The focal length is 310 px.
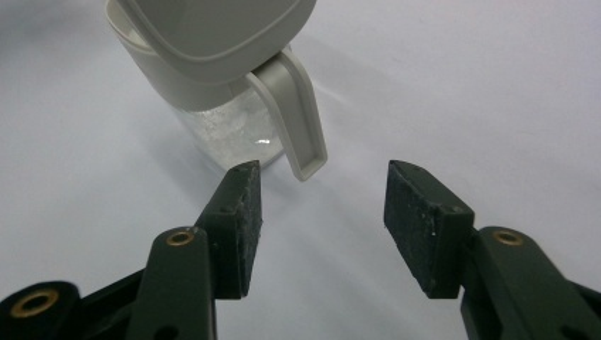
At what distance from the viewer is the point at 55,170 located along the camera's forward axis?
0.240 meters

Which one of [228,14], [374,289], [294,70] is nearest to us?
[228,14]

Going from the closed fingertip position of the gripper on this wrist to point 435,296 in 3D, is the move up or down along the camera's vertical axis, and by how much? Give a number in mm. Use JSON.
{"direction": "down", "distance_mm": 25}

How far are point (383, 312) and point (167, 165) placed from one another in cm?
17.3

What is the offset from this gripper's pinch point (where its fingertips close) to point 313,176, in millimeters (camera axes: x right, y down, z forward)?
(0, -2, 87)

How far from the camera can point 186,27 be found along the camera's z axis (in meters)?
0.094

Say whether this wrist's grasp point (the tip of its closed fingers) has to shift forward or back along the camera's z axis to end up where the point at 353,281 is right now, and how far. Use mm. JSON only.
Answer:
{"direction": "forward", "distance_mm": 50}

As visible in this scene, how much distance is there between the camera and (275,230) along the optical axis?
18.4 centimetres

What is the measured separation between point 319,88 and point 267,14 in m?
0.132

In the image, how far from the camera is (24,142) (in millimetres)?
264

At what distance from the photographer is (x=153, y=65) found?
0.130 meters

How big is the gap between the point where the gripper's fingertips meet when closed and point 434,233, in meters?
0.046

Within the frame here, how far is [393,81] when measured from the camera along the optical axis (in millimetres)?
231

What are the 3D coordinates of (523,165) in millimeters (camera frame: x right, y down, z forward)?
(131, -3, 180)

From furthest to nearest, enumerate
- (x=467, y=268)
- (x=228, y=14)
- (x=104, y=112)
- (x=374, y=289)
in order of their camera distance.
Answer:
(x=104, y=112), (x=374, y=289), (x=228, y=14), (x=467, y=268)

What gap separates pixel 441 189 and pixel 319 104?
162 millimetres

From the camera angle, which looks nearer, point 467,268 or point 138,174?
point 467,268

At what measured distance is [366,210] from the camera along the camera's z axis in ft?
0.596

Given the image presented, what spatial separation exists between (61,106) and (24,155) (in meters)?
0.053

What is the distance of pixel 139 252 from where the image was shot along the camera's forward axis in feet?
0.627

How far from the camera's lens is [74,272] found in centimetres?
19.1

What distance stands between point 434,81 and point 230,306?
20.3cm

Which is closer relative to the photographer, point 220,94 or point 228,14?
point 228,14

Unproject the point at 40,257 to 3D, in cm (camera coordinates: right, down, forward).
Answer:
(-17.1, 5.8, 20.2)

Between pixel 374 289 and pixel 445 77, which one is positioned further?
pixel 445 77

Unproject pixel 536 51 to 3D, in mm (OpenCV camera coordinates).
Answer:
(173, -87, 224)

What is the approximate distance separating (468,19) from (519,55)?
0.056 m
